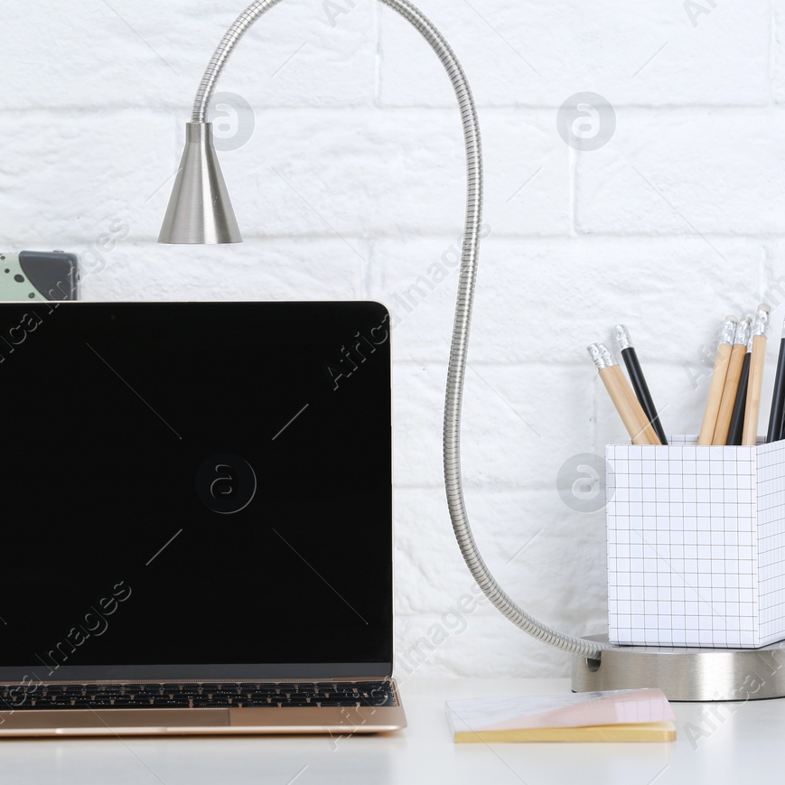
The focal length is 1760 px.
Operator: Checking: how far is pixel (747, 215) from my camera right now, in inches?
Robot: ~37.6 inches
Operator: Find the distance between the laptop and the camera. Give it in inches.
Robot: ~34.4 inches
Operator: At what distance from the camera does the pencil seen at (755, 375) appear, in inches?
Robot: ~36.0 inches
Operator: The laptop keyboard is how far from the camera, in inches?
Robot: ~33.1 inches
